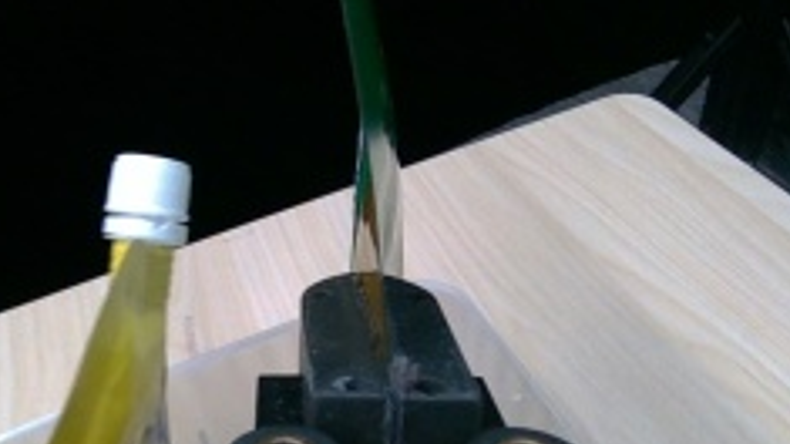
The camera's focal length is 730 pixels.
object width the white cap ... 1.9 cm.
